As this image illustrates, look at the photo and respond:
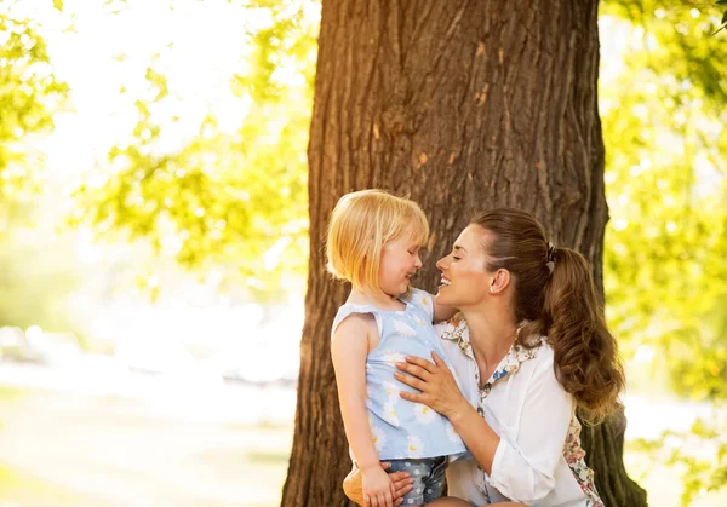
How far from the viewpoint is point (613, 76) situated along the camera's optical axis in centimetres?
831

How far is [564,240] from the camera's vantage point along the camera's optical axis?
3844mm

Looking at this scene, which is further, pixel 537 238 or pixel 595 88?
pixel 595 88

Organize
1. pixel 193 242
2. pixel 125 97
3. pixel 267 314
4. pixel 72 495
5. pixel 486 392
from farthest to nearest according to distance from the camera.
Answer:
pixel 267 314
pixel 72 495
pixel 193 242
pixel 125 97
pixel 486 392

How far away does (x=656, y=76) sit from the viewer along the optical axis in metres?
7.05

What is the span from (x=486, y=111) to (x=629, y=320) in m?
5.39

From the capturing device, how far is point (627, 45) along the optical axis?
7.06 m

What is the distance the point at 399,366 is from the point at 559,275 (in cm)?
67

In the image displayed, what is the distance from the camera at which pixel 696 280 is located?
822 cm

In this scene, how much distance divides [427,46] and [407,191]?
0.62 meters

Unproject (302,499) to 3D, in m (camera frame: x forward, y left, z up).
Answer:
(3.85, 0.26, -1.04)

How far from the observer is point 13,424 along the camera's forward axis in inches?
880

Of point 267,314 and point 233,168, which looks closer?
point 233,168

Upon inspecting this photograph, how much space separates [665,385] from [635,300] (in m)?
13.8

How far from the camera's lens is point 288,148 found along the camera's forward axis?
7.57 meters

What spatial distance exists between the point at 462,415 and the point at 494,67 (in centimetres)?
156

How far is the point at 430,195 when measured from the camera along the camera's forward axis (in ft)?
12.2

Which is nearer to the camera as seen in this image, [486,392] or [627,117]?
[486,392]

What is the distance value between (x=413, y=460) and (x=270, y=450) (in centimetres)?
1712

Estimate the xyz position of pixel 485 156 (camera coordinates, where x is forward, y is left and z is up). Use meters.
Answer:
(3.75, -0.50, 0.40)

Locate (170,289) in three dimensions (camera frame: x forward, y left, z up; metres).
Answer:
(10.04, 2.13, -0.40)

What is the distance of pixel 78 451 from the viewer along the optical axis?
59.6 ft

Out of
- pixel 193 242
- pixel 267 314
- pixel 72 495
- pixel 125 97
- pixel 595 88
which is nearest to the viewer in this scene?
pixel 595 88
